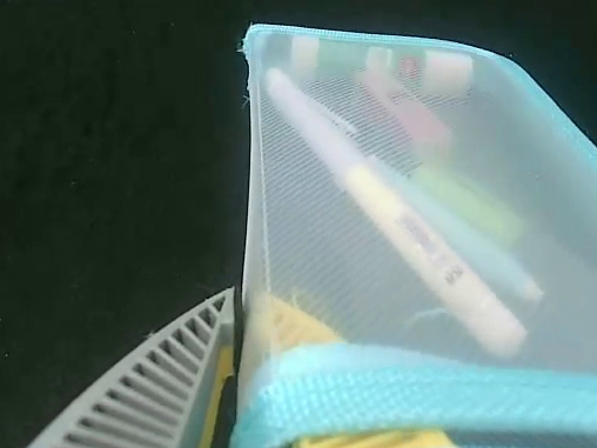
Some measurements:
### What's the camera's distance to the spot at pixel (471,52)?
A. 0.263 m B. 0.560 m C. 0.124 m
A. 0.263 m

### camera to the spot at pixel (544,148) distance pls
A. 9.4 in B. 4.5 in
A. 9.4 in

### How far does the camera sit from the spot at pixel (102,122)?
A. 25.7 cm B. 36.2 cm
A. 25.7 cm

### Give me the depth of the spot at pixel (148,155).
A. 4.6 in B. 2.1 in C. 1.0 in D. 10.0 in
D. 10.0 in

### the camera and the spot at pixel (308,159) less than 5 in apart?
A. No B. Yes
A. No

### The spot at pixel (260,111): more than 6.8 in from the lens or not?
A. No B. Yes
B. Yes

